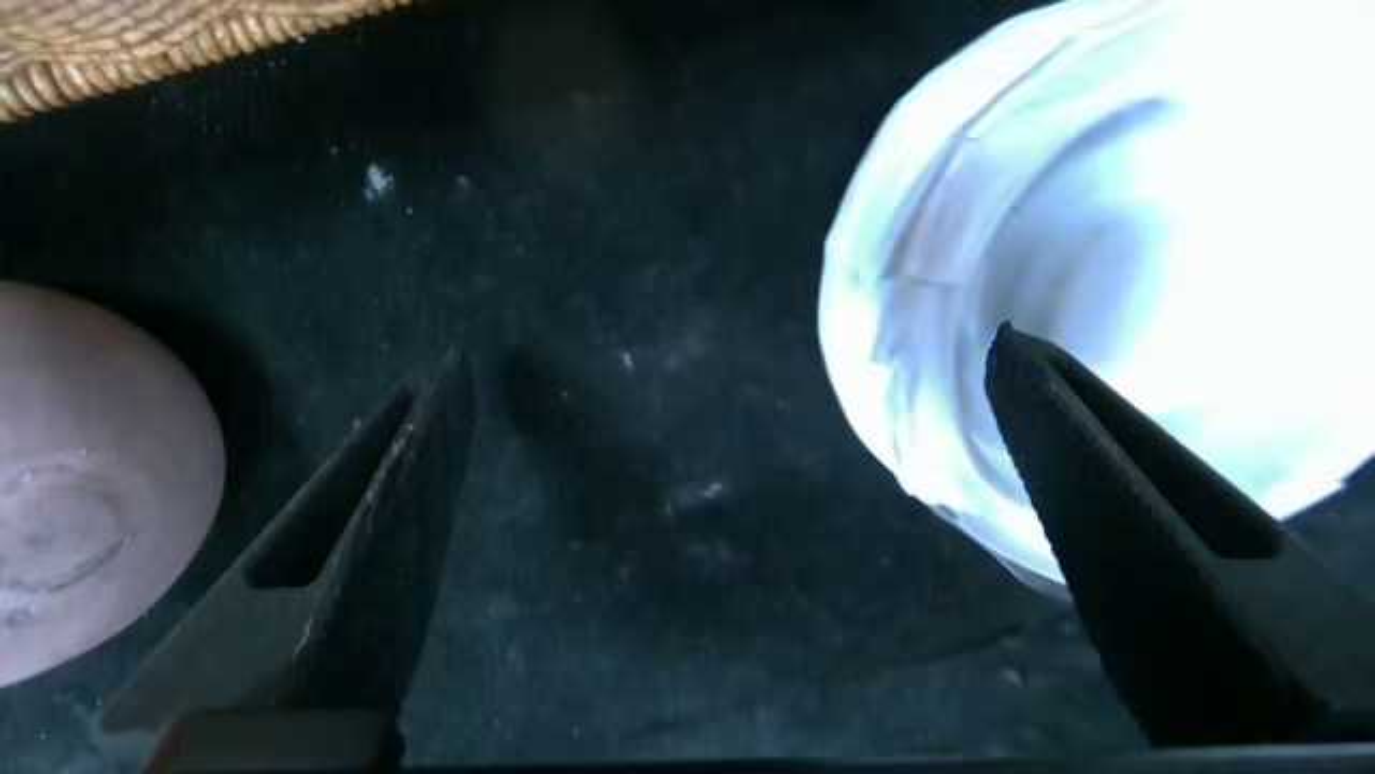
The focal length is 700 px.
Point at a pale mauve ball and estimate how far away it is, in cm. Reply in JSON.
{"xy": [87, 495], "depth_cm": 10.7}
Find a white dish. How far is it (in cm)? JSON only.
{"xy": [1118, 280], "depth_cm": 12.7}
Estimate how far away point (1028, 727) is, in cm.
18.1
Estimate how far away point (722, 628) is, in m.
0.166
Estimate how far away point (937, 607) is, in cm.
16.6
